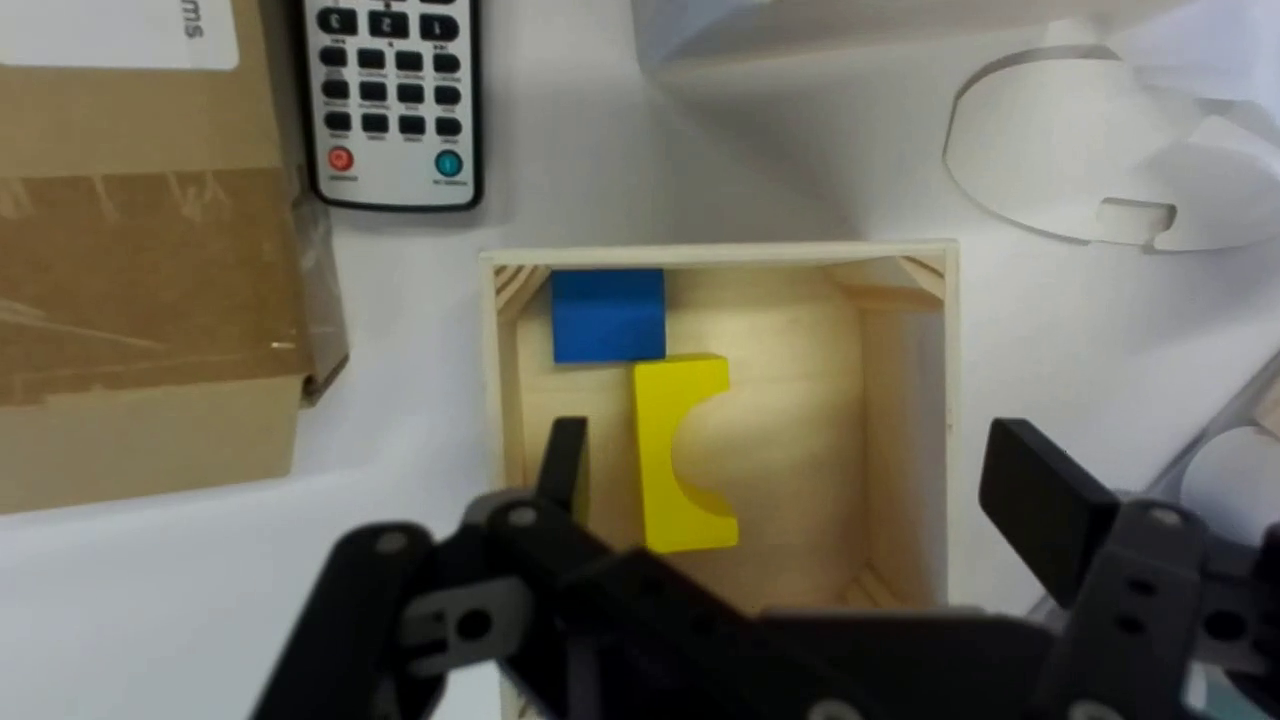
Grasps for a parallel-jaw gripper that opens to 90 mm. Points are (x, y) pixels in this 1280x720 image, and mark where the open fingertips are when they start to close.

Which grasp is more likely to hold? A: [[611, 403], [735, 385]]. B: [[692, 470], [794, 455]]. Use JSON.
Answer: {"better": "A", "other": "finger_hits_object"}

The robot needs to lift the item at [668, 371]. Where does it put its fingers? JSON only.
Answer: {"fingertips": [[599, 446], [704, 431]]}

